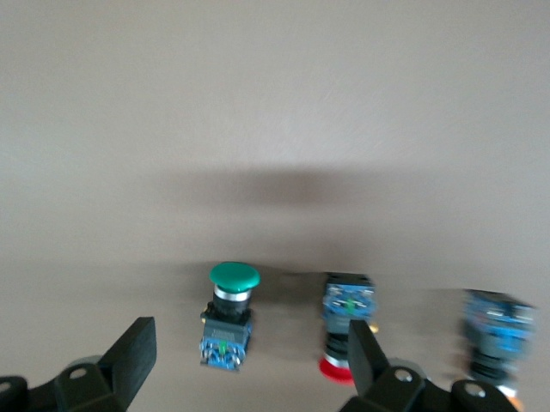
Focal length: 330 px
[INFO] range to the round green cap from gripper tips: 0.091 metres
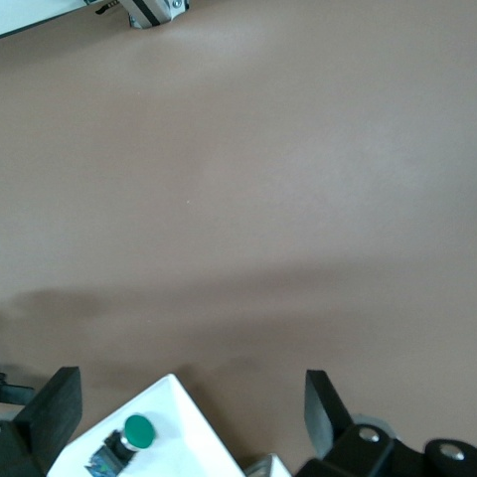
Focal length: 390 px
[INFO] range to the round green cap from gripper tips: 0.303 metres
